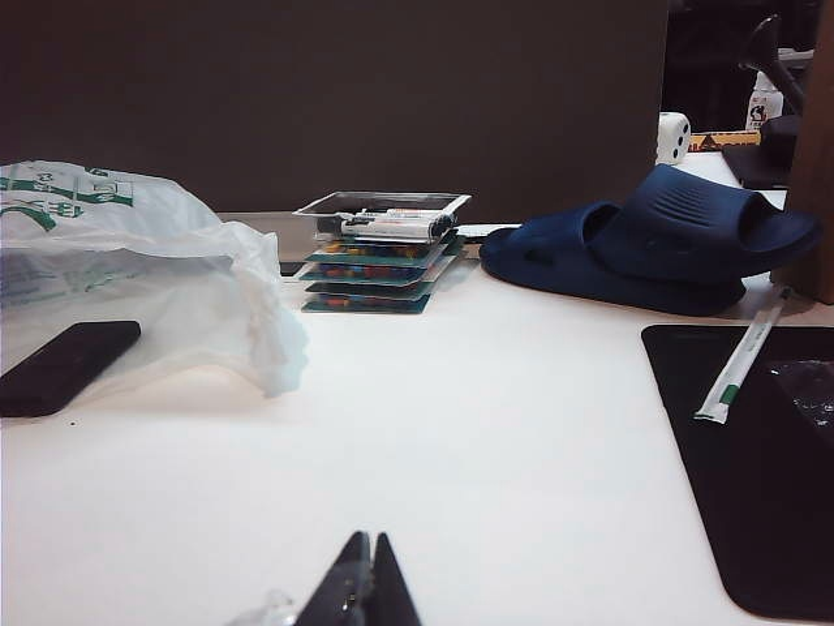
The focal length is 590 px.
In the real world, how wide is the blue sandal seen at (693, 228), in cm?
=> 9.3 centimetres
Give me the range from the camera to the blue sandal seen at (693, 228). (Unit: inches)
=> 20.0 inches
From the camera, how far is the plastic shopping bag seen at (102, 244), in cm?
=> 45.1 centimetres
